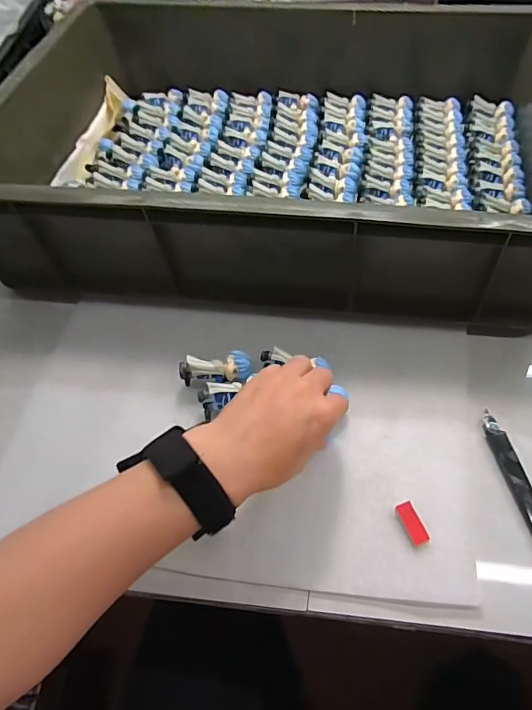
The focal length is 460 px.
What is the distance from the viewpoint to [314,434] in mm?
291

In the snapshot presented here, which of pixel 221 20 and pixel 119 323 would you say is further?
pixel 221 20

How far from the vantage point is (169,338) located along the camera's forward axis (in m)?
0.485

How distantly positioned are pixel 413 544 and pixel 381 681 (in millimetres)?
434

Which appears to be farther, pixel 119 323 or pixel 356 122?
pixel 356 122

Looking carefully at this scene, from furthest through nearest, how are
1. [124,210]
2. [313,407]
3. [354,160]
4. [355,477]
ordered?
[354,160] → [124,210] → [355,477] → [313,407]

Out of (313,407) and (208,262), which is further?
(208,262)

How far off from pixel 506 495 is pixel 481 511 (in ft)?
0.085

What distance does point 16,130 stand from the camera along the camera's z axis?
561 millimetres

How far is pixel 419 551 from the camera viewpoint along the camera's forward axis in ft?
1.033

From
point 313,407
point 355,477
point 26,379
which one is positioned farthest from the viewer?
point 26,379

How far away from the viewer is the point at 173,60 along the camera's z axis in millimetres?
729

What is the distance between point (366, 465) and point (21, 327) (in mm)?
386

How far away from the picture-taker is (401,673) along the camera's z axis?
580 millimetres

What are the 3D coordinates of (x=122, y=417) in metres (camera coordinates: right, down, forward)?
(-0.128, 0.064, 0.434)

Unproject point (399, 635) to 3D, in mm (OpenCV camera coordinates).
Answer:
(199, 423, 604)

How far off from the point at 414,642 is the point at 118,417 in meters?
0.525

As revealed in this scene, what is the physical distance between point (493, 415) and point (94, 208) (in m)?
0.387

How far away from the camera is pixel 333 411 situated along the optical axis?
298mm

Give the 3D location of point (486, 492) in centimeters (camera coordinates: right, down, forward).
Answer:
(17.7, 11.3, 33.5)

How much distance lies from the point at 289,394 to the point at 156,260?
0.741 ft

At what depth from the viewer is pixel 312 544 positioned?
1.102ft

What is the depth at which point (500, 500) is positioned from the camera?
329mm
